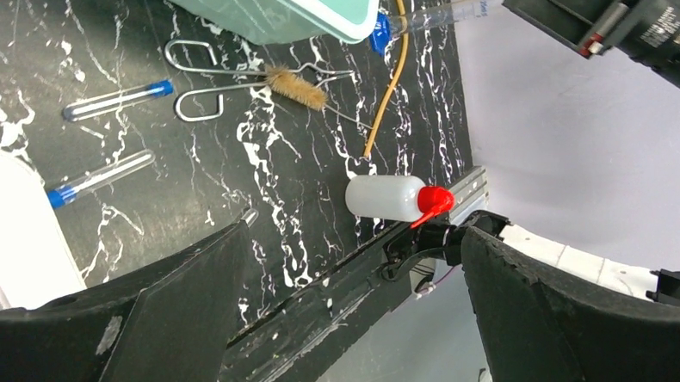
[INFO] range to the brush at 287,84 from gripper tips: 30.3 centimetres
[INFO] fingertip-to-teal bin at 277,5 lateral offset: Left: 6.0 centimetres
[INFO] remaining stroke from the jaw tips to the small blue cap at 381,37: 30.7 centimetres
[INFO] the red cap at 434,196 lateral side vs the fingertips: Right
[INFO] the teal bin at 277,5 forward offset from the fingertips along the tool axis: 20.5 centimetres
